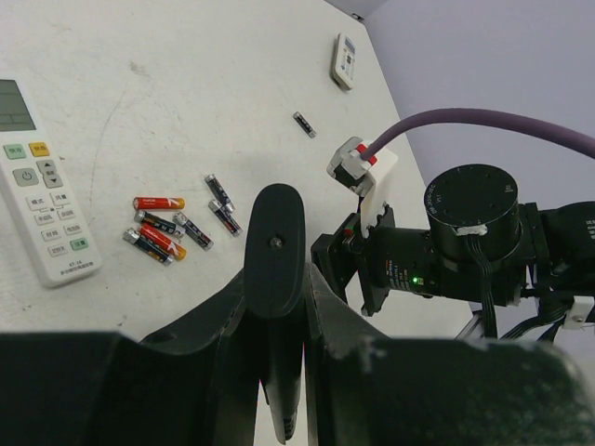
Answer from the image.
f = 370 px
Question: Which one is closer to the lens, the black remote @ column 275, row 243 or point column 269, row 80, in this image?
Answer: black remote @ column 275, row 243

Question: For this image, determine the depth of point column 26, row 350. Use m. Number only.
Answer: 0.033

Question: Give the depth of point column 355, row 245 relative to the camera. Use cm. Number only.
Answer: 30.5

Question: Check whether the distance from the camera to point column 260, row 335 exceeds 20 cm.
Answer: no

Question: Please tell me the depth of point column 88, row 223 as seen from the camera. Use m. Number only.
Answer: 0.271

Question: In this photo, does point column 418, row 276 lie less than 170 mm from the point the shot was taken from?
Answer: no

